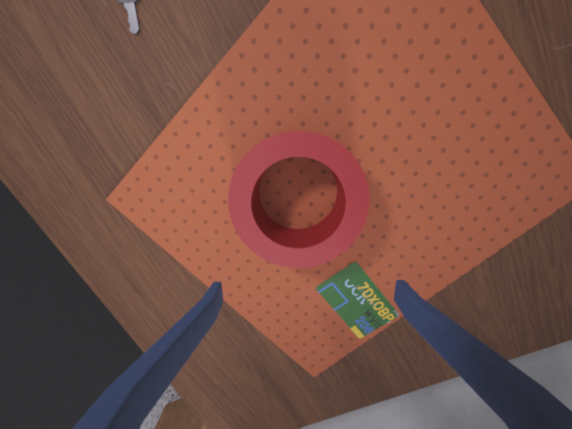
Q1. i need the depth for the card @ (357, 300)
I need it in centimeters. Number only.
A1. 28.4

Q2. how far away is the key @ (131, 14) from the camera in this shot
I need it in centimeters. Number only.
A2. 21.3

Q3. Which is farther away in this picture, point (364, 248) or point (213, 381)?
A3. point (213, 381)

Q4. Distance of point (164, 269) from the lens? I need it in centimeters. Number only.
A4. 28.6

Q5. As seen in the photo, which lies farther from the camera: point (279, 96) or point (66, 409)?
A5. point (66, 409)

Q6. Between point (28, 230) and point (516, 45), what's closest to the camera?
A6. point (516, 45)

